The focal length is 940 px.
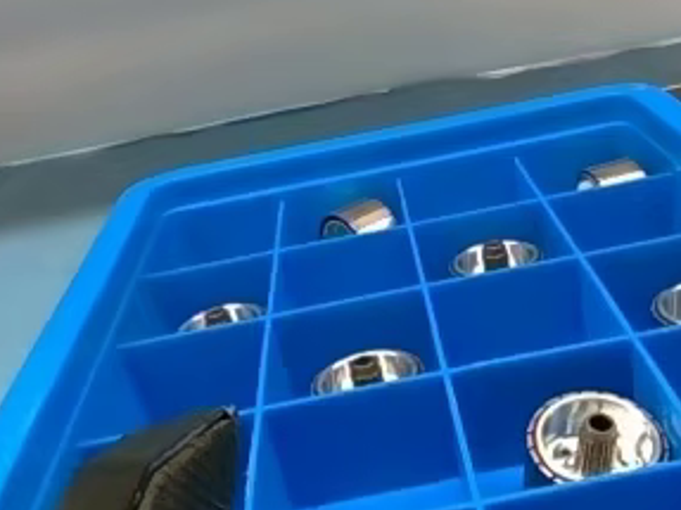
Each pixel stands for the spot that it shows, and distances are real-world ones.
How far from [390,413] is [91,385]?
3.48 inches

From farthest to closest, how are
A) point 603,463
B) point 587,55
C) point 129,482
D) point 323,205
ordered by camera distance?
1. point 587,55
2. point 323,205
3. point 603,463
4. point 129,482

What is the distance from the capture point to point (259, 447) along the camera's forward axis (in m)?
0.236

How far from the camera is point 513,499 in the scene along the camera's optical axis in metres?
0.204

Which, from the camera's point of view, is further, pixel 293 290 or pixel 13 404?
pixel 293 290

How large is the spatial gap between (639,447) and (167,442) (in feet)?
0.550

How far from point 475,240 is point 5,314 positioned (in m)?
0.280

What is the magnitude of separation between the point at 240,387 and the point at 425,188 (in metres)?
0.160

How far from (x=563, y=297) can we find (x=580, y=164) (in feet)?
0.449

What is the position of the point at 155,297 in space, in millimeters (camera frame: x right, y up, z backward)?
(-69, -17, -360)

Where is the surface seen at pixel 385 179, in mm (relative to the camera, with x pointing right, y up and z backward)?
(21, 34, -423)

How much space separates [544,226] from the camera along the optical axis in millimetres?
346

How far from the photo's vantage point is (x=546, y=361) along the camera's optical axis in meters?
0.253

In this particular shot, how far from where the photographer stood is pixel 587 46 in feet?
2.603

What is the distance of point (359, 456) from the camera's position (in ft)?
0.855

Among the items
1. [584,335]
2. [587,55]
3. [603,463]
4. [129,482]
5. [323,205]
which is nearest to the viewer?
[129,482]

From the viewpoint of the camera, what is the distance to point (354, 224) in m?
0.376

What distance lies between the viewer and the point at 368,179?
421 millimetres

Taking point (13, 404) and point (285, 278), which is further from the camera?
point (285, 278)

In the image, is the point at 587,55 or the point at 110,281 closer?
the point at 110,281

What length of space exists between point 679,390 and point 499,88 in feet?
1.713

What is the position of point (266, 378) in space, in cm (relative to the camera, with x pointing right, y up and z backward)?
(-2.1, -3.6, -27.3)

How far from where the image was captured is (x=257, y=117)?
800 millimetres
